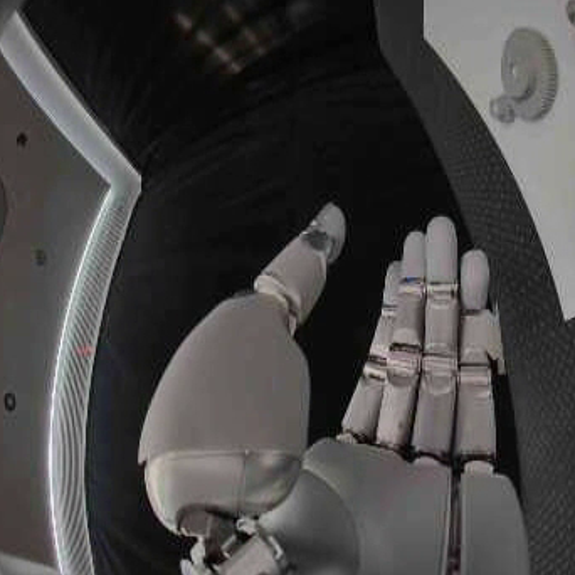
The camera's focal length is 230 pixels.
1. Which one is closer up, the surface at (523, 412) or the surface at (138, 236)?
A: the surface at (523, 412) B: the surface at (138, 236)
A
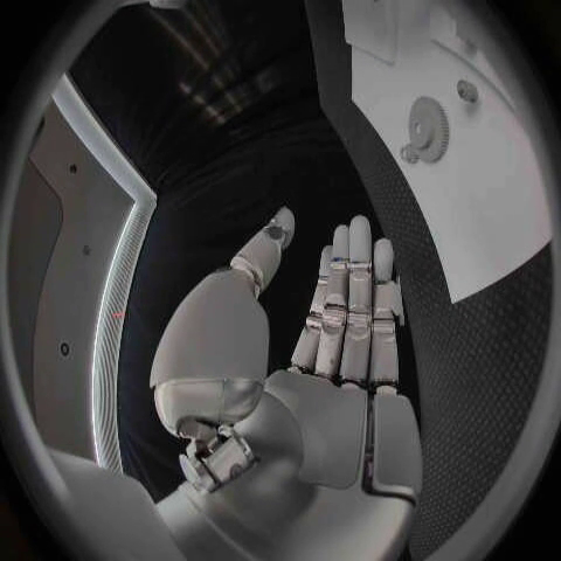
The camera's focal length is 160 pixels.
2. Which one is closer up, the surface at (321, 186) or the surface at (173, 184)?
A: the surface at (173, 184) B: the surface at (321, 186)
B
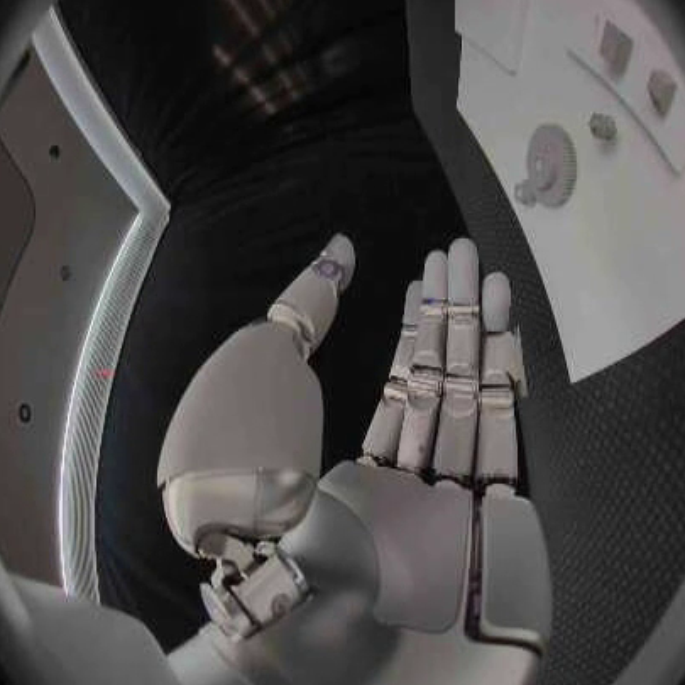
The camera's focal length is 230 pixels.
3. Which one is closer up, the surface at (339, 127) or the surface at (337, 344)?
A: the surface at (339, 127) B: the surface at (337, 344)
B
